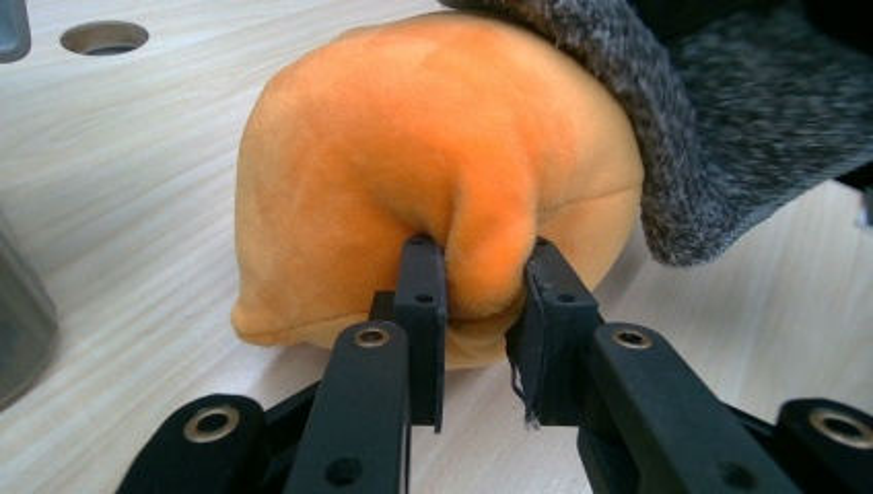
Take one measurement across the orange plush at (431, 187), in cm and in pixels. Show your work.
Actual size ≈ 10.0 cm
Edges: (240, 164), (636, 212)
Size in pixels = √((636 - 240)² + (212 - 164)²) = 399 px
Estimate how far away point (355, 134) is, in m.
0.088
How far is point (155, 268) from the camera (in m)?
0.183
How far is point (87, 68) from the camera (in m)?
0.266
